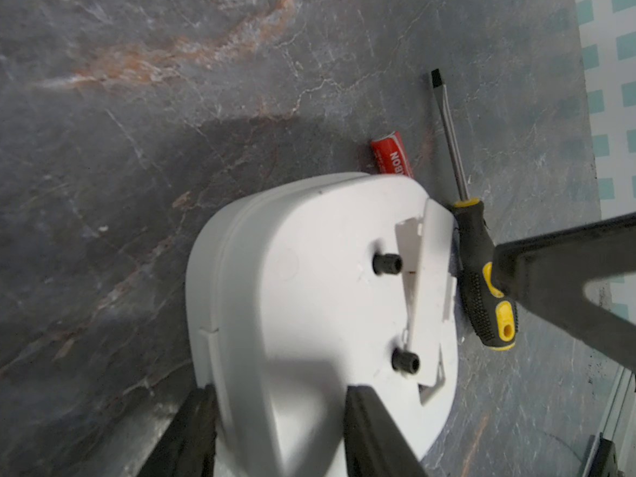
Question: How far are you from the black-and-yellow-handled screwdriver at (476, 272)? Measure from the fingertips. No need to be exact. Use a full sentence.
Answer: The black-and-yellow-handled screwdriver at (476, 272) lies roughly 161mm from the fingertips.

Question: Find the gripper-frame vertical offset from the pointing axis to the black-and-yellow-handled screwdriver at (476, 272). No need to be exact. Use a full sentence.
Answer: The gripper's vertical error to the black-and-yellow-handled screwdriver at (476, 272), expressed in its own frame, is 37mm down.

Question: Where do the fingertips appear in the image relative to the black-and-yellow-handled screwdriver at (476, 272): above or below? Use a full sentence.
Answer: The fingertips appear below the black-and-yellow-handled screwdriver at (476, 272) in the image.

